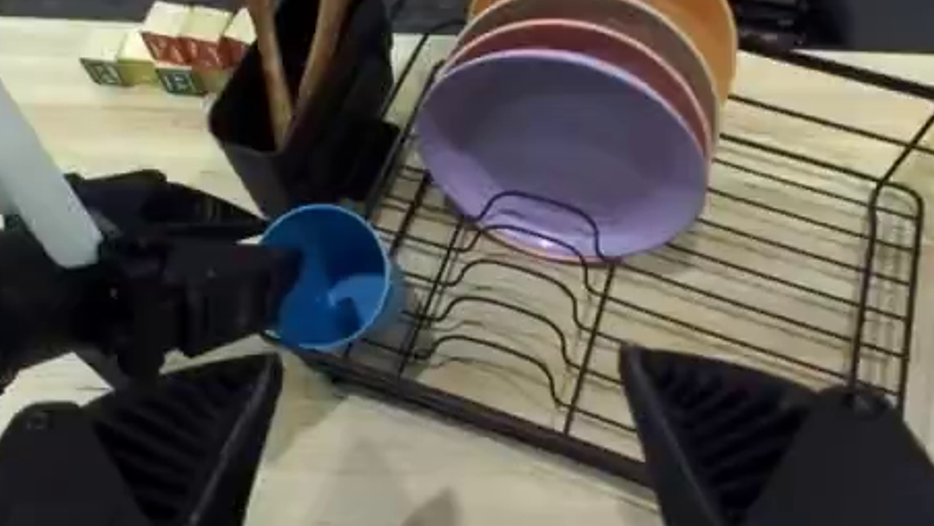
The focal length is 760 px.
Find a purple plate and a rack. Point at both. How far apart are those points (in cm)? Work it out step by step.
Purple plate: at (547, 128), depth ≈ 45.1 cm
Rack: at (782, 291), depth ≈ 52.0 cm
Gap across the image ≈ 19.7 cm
Depth gap = 52.0 - 45.1 = 6.9 cm
Total distance = √(gap across the image² + depth gap²) = √(19.7² + 6.9²) = 20.9 cm
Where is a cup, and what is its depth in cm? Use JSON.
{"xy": [345, 296], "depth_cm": 46.6}
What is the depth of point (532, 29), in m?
0.408
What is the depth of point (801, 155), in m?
0.562
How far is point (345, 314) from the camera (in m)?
0.466
